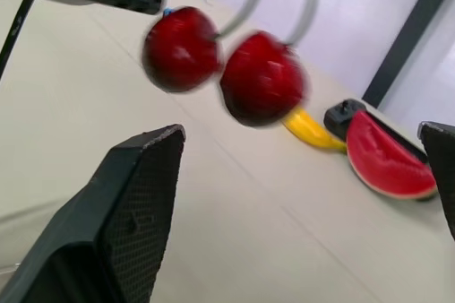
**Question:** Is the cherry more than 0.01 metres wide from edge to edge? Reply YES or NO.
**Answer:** YES

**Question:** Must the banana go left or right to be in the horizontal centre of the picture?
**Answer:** left

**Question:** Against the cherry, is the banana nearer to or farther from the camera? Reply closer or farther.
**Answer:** farther

